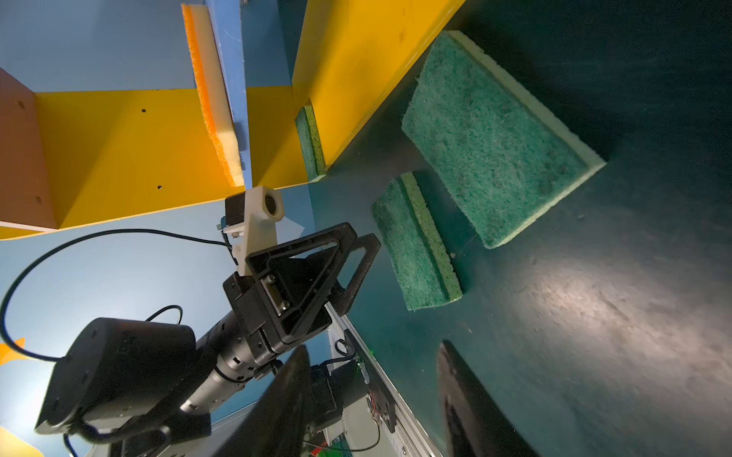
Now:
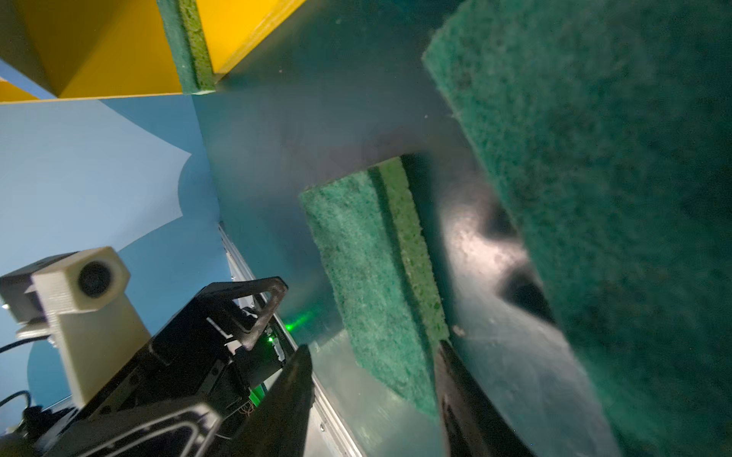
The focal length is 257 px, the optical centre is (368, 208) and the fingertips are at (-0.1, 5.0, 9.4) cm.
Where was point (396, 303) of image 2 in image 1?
[416, 240]
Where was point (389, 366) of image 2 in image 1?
[420, 289]
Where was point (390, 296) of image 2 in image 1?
[413, 238]
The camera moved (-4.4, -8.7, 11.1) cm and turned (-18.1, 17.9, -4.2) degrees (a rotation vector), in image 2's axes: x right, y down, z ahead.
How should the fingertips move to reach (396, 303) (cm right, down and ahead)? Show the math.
Same point in image 1: (416, 240)
Lens distortion: small
With the camera's turn undone = (416, 240) rotated by (18.1, -17.9, 4.2) degrees = (335, 158)
Parallax in y = 158 − 303 = -145 px
Pixels from centre = 158 − 208 = -50 px
Depth = (focal length × move down − pixels from centre × move ahead) ÷ parallax = (257 × (-8.7) − (-50) × 11.1) ÷ (-145) = (-2235.9 − (-555)) ÷ (-145) = -1680.9 ÷ (-145) = 11.6 cm
Right of the camera ≈ 1.3 cm
Down from the camera ≈ 4.0 cm
Offset = (right, down, depth) − fingertips = (1.3, 4.0, 11.6) − (-0.1, 5.0, 9.4) = (1.4, -1.0, 2.2) cm
Would closing now pinch that exact spot? no
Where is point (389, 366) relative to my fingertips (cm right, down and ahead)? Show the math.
Same point in image 1: (420, 289)
Lens distortion: small
With the camera's turn undone = (420, 289) rotated by (18.1, -17.9, 4.2) degrees = (335, 205)
Parallax in y = 205 − 366 = -161 px
Pixels from centre = 205 − 208 = -3 px
Depth = (focal length × move down − pixels from centre × move ahead) ÷ parallax = (257 × (-8.7) − (-3) × 11.1) ÷ (-161) = (-2235.9 − (-33.3)) ÷ (-161) = -2202.6 ÷ (-161) = 13.7 cm
Right of the camera ≈ 1.1 cm
Down from the camera ≈ 7.9 cm
Offset = (right, down, depth) − fingertips = (1.1, 7.9, 13.7) − (-0.1, 5.0, 9.4) = (1.2, 2.9, 4.3) cm
Would closing now pinch that exact spot? no
